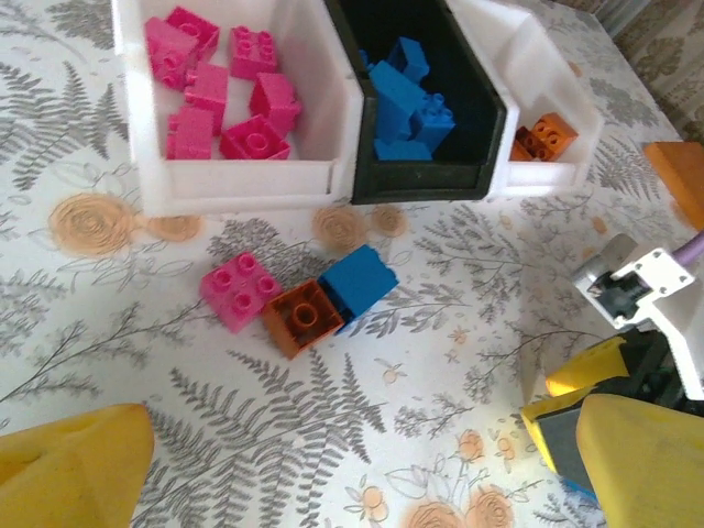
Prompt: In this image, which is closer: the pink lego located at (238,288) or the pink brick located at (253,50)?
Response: The pink lego.

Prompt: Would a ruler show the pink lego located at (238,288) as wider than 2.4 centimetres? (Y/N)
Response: Y.

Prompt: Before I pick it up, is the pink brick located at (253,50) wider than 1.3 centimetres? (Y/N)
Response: Y.

